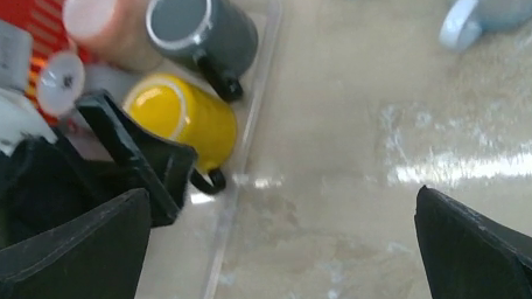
Question: Give the position of the yellow mug in the camera frame (x right, y down, z forward), in millimetres.
Answer: (-110, -36, 421)

